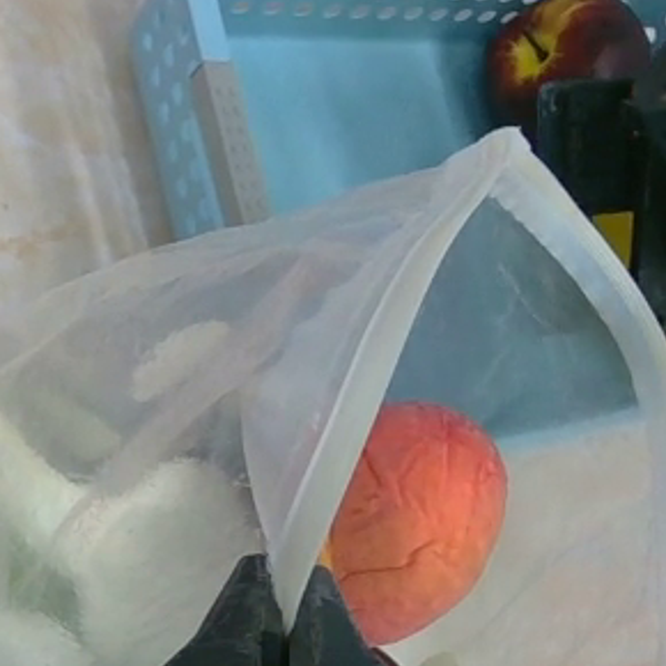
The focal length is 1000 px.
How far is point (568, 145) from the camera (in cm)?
36.3
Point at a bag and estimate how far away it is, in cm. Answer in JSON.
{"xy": [26, 485], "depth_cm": 24.6}
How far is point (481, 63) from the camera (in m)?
0.486
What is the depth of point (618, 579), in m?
0.478
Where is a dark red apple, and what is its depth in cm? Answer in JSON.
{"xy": [572, 37], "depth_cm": 44.1}
